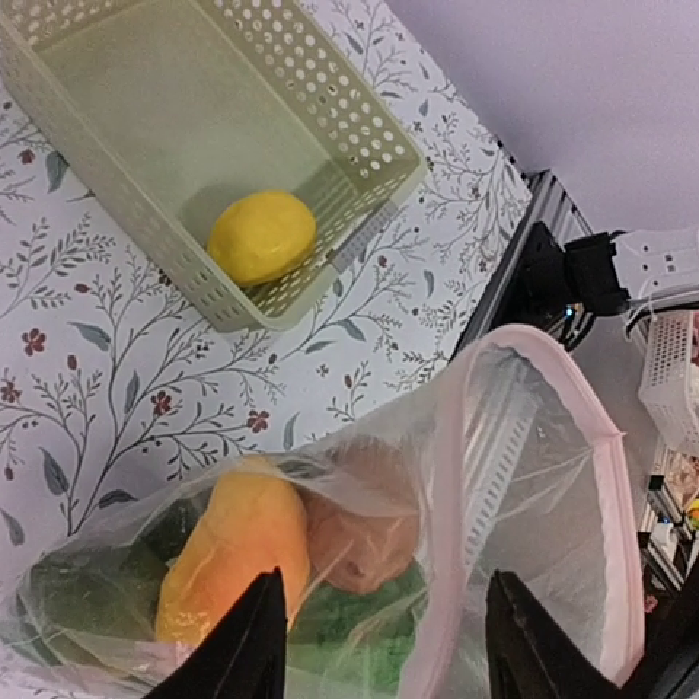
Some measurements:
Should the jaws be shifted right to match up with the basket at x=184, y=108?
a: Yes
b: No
b
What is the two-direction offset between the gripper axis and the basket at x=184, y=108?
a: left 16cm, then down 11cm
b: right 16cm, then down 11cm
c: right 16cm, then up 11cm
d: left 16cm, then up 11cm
d
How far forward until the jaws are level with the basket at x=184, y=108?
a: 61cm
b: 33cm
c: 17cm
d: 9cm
b
